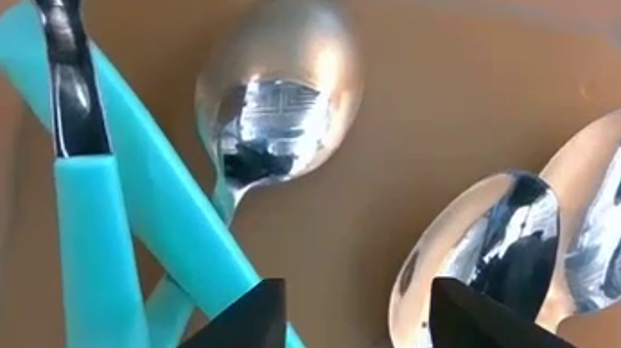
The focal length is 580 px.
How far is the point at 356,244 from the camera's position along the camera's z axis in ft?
0.509

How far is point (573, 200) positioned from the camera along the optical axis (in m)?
0.141

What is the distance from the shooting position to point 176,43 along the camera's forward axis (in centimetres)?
15.7

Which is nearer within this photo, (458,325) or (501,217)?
(458,325)

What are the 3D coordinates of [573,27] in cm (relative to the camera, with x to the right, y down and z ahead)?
(7.7, -4.3, 17.3)

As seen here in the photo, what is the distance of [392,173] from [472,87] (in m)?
0.035

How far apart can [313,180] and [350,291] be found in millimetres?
31

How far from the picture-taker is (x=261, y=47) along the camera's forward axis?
0.153m

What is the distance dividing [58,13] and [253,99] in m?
0.056

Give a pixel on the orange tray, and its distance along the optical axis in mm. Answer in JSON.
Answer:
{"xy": [465, 70], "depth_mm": 167}

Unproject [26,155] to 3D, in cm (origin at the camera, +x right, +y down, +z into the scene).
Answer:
(-7.1, -0.5, 14.7)

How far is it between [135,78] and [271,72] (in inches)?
1.41

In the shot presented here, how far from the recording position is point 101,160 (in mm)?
101

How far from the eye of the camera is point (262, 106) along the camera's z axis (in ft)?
0.486

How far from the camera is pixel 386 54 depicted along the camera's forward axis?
0.539ft

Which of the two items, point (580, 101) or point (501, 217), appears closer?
point (501, 217)

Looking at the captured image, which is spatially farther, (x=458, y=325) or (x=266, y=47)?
(x=266, y=47)

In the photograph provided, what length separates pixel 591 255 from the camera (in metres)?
0.141
